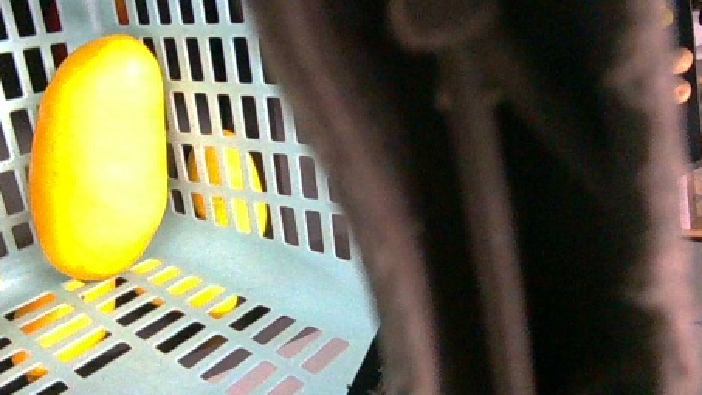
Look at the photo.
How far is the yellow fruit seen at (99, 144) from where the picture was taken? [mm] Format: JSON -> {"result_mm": 285}
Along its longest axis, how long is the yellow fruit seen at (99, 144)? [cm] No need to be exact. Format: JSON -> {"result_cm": 12}
